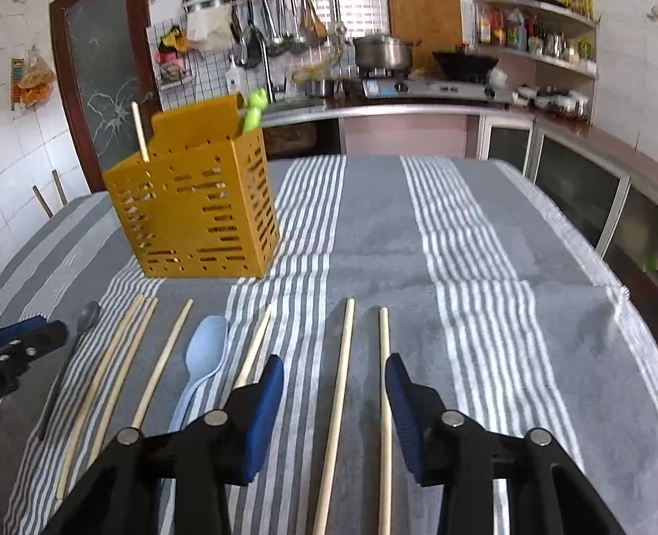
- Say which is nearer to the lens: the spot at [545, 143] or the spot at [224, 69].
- The spot at [545, 143], I think.
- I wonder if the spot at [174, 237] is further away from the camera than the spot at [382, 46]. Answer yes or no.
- No
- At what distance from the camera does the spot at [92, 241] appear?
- It's about 0.386 m away.
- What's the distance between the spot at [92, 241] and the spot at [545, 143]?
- Best guess: 1.578 m.
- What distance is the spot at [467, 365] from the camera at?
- It's 0.184 m away.
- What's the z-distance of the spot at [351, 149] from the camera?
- It's about 1.064 m away.
